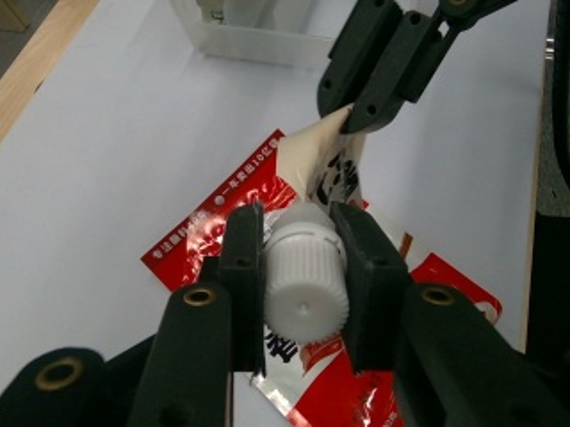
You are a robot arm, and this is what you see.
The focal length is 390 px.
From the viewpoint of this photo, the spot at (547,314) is thirty-five centimetres away.
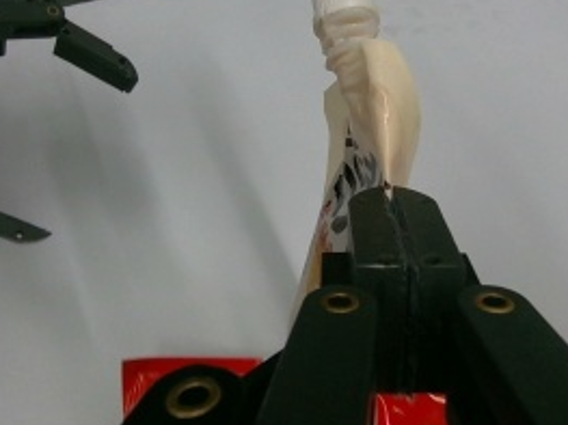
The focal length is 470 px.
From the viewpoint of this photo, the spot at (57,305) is twenty-eight centimetres away.
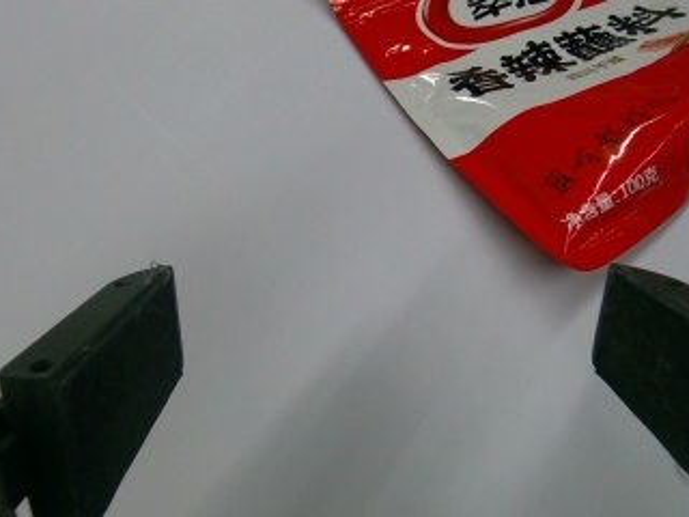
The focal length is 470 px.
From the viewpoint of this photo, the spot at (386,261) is seventeen centimetres away.
